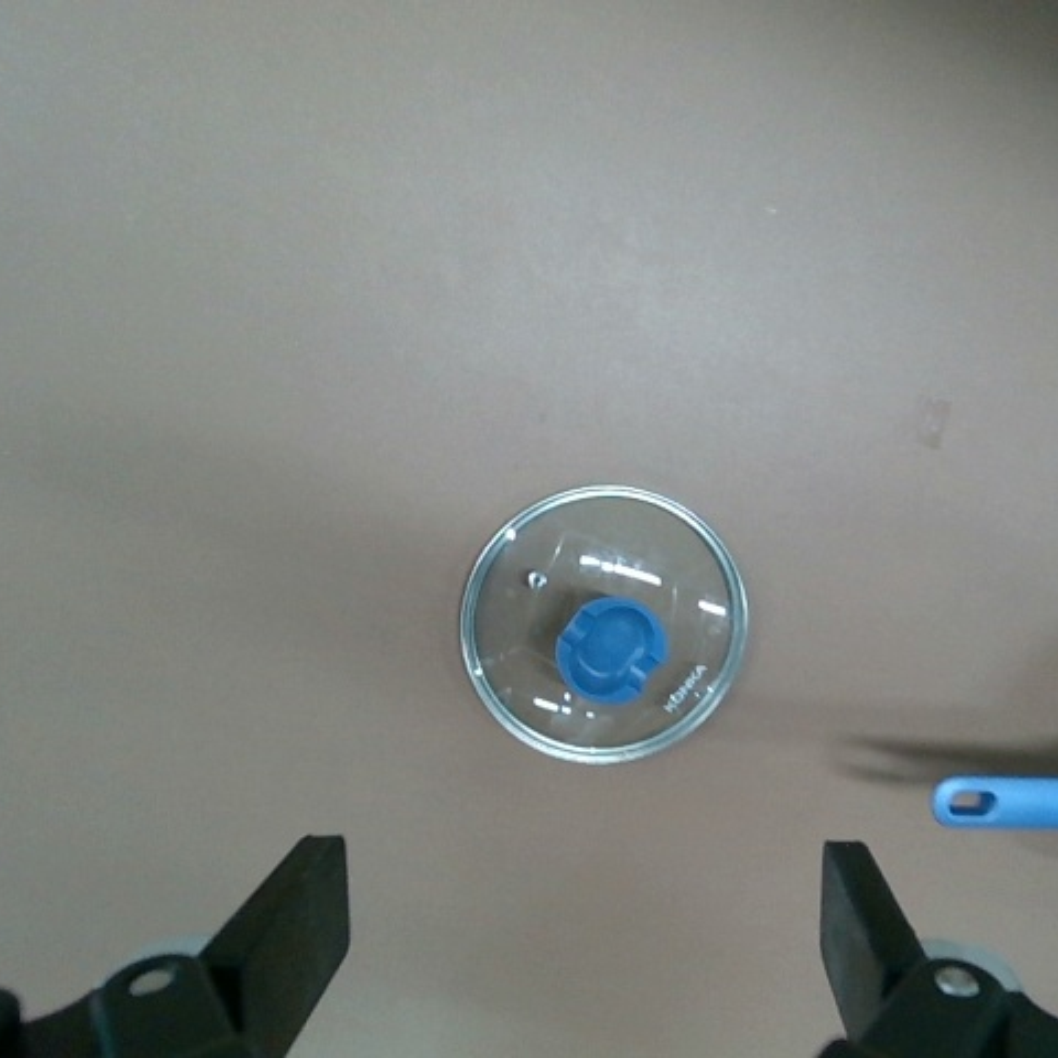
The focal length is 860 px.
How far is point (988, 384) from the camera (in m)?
0.524
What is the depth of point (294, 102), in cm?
44.6
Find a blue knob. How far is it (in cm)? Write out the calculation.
Position in the image: (613, 644)
Edges: (577, 693), (643, 605)
Size in pixels = sqrt((643 - 577)^2 + (693 - 605)^2) = 110 px
True size ≈ 6.1 cm
Depth = focal length * true size / size in pixels = 860 * 6.1 / 110 = 47.7 cm
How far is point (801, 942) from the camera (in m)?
0.570
